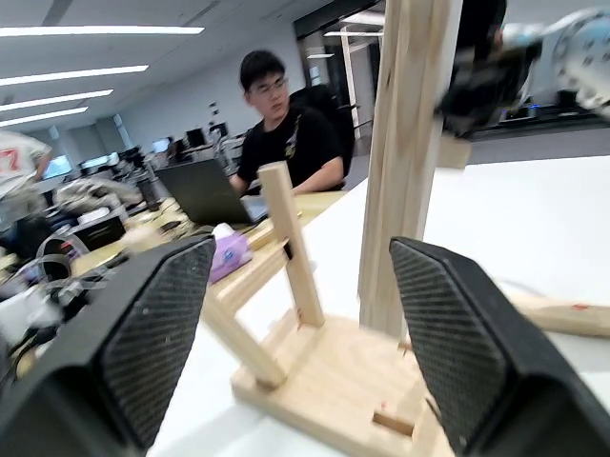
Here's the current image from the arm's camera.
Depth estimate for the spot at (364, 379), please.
Approximately 30.0 centimeters.

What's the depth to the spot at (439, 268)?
Approximately 6.8 centimeters.

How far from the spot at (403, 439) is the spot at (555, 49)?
Approximately 34.1 centimeters.

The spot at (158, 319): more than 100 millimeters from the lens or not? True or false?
False.

